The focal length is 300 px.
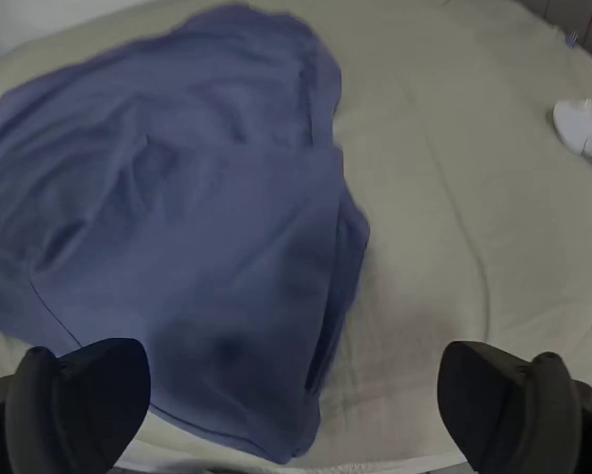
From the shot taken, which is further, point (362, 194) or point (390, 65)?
point (390, 65)

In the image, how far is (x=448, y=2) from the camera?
0.483 meters

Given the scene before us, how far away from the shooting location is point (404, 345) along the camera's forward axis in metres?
0.149

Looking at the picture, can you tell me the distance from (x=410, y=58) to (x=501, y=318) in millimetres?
321

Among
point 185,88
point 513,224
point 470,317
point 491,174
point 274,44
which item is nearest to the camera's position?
point 470,317

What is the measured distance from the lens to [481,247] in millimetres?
174

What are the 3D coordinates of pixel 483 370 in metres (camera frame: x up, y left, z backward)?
(-0.050, -0.066, -0.087)

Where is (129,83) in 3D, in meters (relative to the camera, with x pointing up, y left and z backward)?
(0.193, 0.219, -0.313)

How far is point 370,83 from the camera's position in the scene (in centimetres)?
28.0

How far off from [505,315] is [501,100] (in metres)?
0.256

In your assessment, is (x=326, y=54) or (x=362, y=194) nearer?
(x=362, y=194)

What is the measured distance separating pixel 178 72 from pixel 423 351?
0.382 meters

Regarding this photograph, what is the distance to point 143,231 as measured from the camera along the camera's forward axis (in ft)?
0.627

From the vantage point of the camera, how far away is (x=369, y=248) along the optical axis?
18.1 centimetres

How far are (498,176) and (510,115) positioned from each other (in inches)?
4.36

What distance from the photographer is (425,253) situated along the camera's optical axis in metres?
0.176

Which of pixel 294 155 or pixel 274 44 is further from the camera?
pixel 274 44

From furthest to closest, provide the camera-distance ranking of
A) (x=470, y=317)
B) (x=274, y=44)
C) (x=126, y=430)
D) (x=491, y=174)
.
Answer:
(x=274, y=44) > (x=491, y=174) > (x=470, y=317) > (x=126, y=430)

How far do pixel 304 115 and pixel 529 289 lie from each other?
0.732 ft

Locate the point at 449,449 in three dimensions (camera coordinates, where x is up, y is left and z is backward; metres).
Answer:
(-0.114, -0.078, -0.118)

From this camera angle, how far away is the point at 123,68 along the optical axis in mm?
343

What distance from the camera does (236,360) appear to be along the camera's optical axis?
0.474 ft

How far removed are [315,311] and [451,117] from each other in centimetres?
22.6
